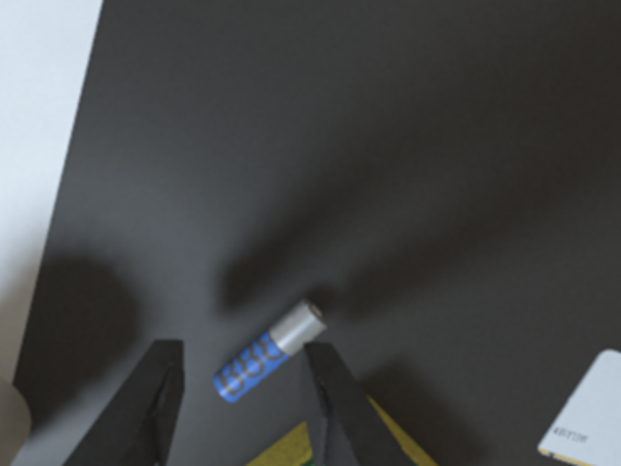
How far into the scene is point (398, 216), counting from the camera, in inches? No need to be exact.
About 6 in.
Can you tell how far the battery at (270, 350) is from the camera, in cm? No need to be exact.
About 15 cm.
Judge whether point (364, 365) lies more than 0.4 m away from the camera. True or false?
False.
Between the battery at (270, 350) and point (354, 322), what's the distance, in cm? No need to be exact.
About 4 cm.
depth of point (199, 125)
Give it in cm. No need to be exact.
About 14 cm.
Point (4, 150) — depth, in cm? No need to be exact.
About 13 cm.
